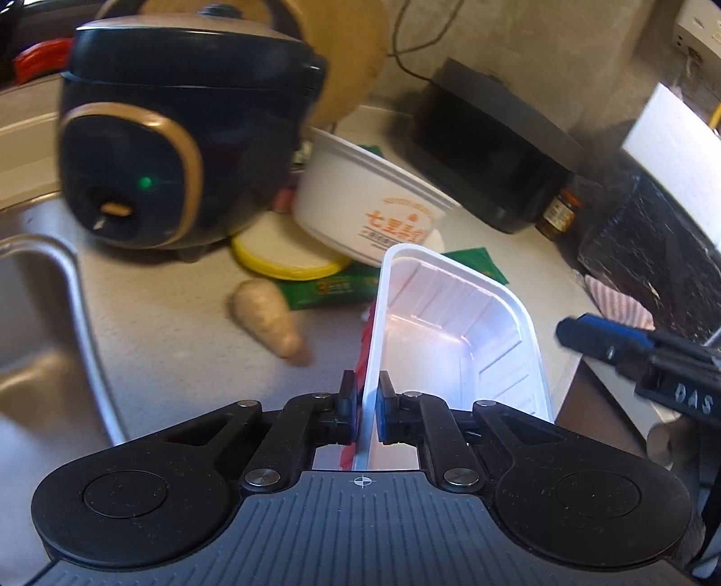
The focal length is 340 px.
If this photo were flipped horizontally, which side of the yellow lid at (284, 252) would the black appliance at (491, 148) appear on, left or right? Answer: Left
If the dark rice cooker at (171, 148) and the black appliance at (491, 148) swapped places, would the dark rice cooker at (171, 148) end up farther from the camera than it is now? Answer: Yes
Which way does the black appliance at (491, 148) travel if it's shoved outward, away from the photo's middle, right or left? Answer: Right
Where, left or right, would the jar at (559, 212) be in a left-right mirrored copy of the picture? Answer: Left
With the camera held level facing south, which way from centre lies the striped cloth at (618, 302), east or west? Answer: West
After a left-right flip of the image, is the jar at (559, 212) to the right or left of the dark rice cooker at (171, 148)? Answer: Left
